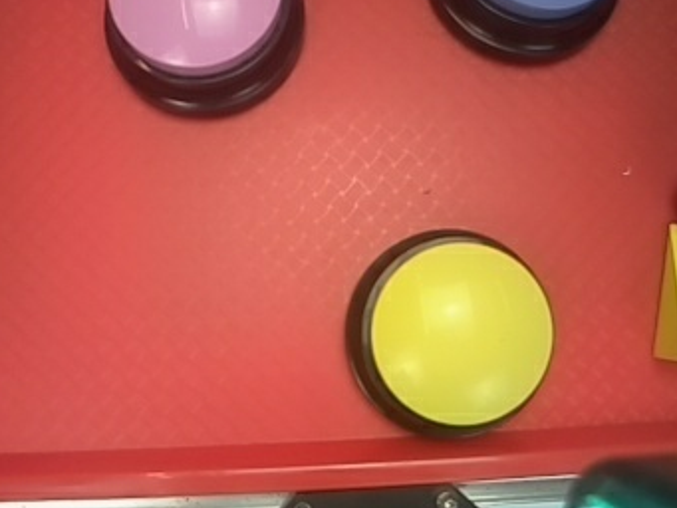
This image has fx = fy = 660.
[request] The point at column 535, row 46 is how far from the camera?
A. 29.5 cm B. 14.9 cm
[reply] A.
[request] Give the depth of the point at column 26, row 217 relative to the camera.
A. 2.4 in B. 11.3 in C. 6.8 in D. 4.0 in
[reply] B.
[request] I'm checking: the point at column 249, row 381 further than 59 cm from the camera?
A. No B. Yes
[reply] A.
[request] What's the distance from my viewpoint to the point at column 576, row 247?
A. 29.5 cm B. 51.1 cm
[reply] A.
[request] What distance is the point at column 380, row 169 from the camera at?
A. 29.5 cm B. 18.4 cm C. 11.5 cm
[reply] A.
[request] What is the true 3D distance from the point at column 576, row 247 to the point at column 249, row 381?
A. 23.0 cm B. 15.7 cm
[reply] B.
